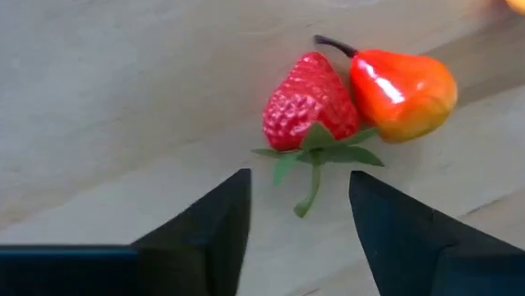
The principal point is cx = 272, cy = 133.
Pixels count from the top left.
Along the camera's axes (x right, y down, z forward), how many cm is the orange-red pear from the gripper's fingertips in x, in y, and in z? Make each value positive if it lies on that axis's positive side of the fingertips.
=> 3.1, -3.1, -1.7
